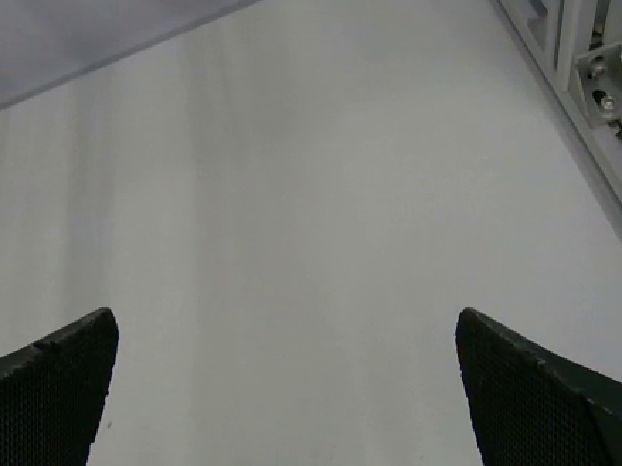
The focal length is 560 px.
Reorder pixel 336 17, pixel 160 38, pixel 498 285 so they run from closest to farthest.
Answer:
1. pixel 498 285
2. pixel 336 17
3. pixel 160 38

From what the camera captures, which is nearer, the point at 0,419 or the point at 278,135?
the point at 0,419

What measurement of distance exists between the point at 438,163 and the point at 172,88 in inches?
12.82

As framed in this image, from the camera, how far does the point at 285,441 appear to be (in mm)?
417

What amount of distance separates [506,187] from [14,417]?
1.403ft

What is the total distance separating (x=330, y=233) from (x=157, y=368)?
0.627 feet

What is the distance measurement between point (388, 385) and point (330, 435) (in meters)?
0.057

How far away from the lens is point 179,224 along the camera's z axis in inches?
21.34

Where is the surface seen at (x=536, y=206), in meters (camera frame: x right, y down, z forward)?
(0.179, -0.021, 0.444)

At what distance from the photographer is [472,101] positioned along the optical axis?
50.6 centimetres

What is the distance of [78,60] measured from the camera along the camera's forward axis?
71.4cm

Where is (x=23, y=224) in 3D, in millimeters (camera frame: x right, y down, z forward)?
(-321, -9, 609)

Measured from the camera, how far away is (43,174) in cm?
63.5

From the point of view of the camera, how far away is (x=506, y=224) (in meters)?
0.444

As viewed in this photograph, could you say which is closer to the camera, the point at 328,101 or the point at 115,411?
the point at 115,411

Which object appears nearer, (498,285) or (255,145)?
(498,285)

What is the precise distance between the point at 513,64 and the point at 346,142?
167mm

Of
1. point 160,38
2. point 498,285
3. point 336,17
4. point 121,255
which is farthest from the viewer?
point 160,38

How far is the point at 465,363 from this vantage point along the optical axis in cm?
14.2

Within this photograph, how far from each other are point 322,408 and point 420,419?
73mm

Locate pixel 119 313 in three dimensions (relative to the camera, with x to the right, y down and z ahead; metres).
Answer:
(-0.179, 0.076, 0.514)

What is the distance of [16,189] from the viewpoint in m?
0.638

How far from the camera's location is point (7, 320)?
0.551 m
